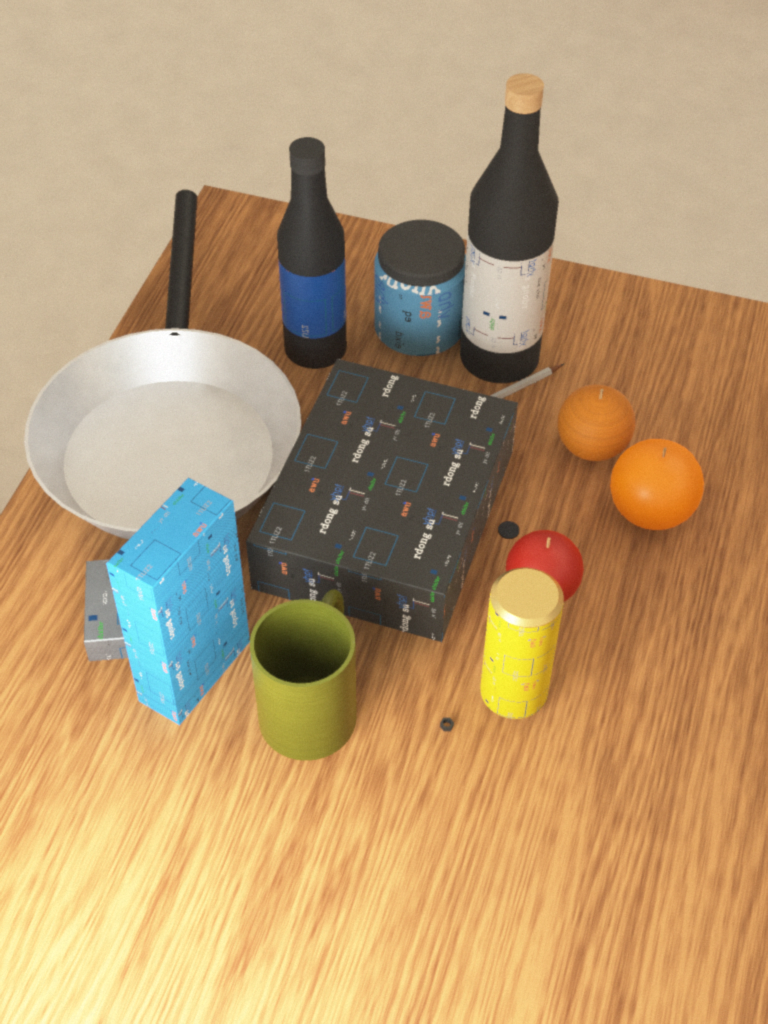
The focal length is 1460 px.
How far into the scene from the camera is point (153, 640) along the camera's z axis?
1.05m

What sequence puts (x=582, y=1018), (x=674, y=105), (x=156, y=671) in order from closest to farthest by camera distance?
(x=582, y=1018) → (x=156, y=671) → (x=674, y=105)

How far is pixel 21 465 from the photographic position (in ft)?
6.96

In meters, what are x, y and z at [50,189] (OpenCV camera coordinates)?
(-0.574, -0.555, 2.516)

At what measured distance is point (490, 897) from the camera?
3.439ft

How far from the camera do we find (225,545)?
3.497ft

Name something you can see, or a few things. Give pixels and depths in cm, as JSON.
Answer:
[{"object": "can", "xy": [520, 642], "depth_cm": 105.4}, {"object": "pan", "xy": [161, 414], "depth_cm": 133.8}]

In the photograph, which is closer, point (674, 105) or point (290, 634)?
point (290, 634)

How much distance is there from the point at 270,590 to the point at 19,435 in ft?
3.48

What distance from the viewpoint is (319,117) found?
2.65 meters

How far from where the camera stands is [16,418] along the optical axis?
7.146 ft

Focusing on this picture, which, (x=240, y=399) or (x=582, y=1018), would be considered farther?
(x=240, y=399)

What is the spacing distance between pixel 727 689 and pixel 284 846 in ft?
1.22

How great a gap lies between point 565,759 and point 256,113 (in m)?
1.82

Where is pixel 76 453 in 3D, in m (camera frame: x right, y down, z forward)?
(-0.275, -0.052, 1.307)

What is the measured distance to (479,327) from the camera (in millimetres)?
1326

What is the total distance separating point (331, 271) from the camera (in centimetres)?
129.5

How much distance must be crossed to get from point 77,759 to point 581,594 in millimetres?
429
